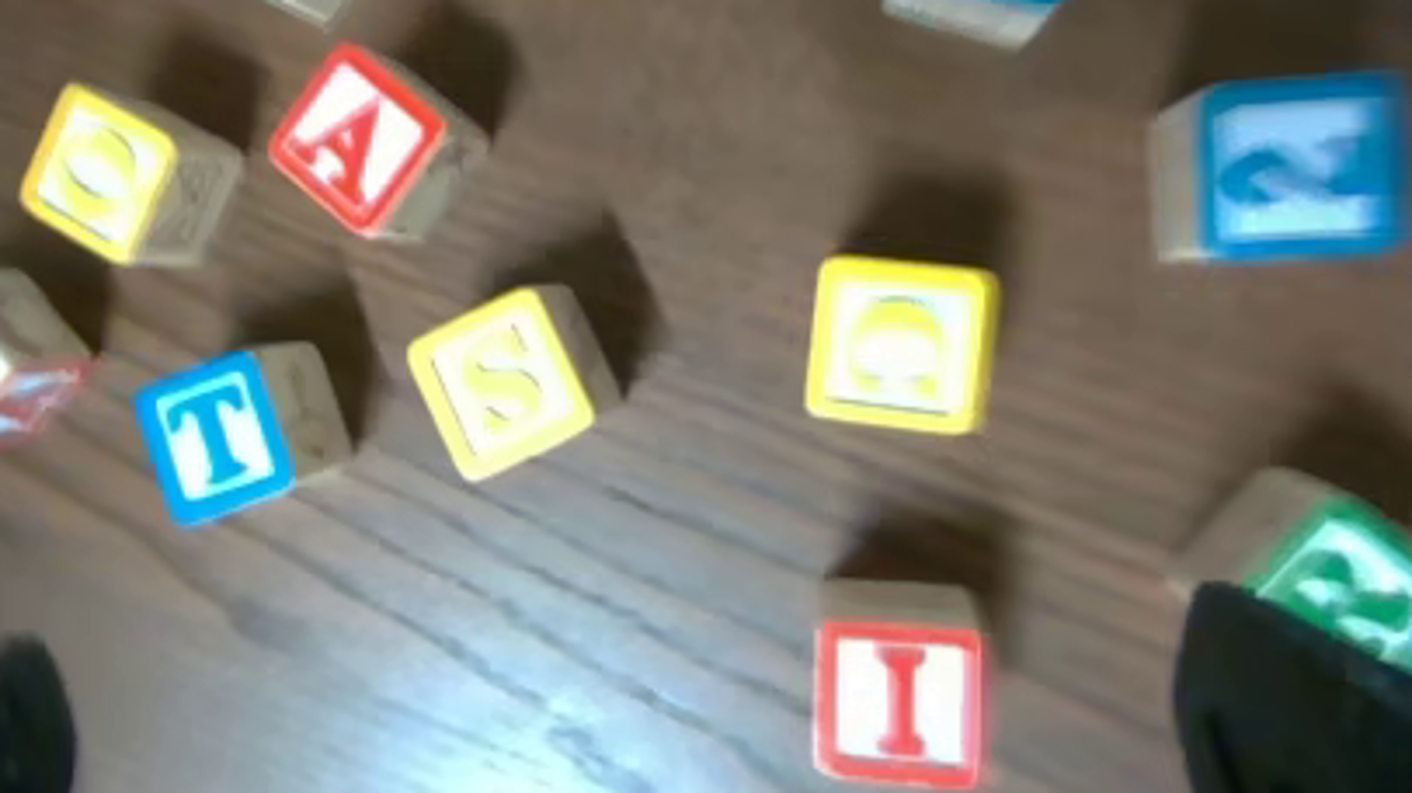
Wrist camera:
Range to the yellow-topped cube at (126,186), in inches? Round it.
9 inches.
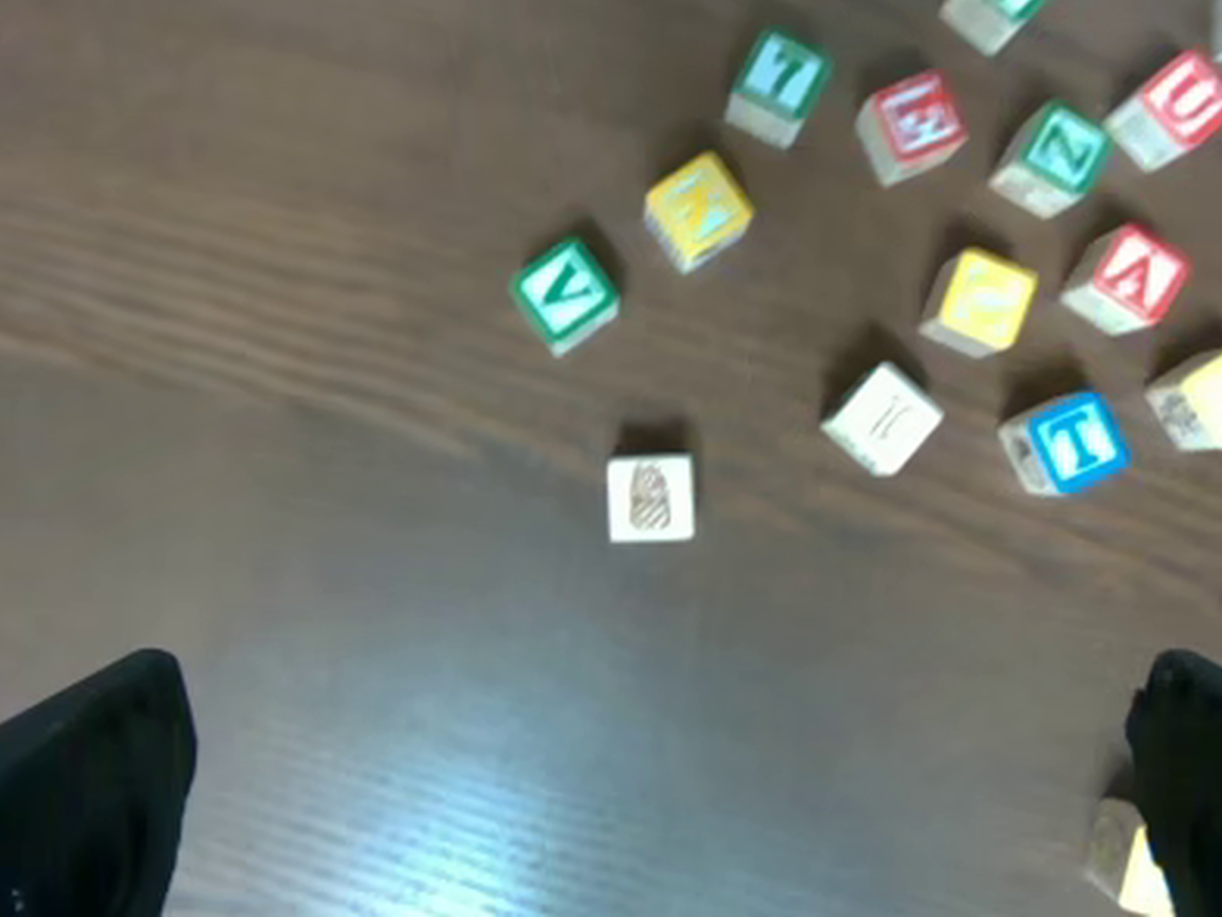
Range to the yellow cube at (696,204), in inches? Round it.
15 inches.
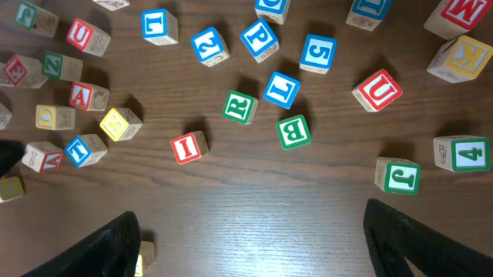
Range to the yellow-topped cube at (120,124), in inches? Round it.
12 inches.
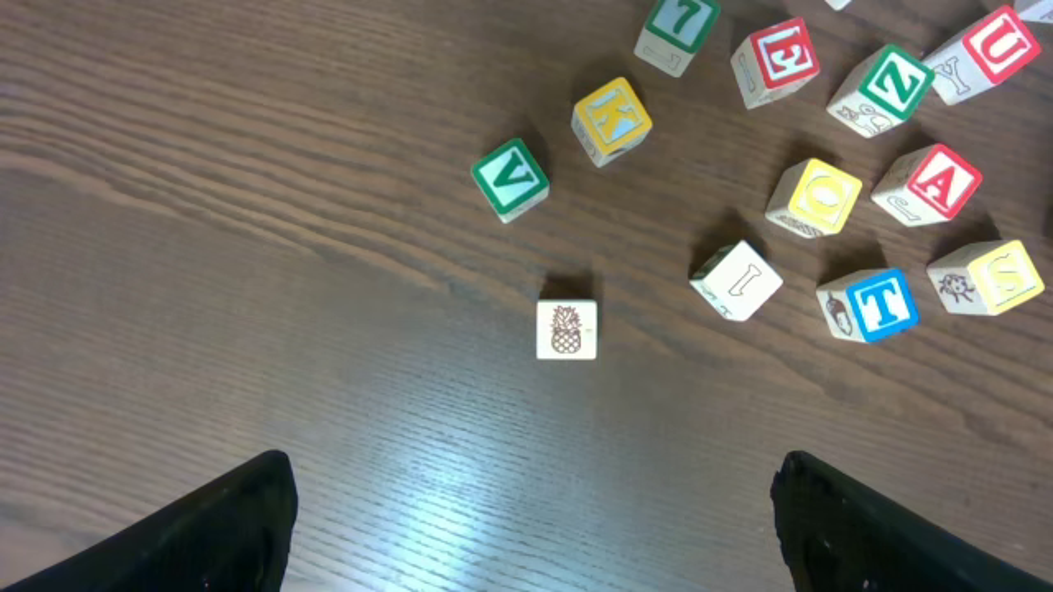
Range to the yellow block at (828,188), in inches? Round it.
11 inches.
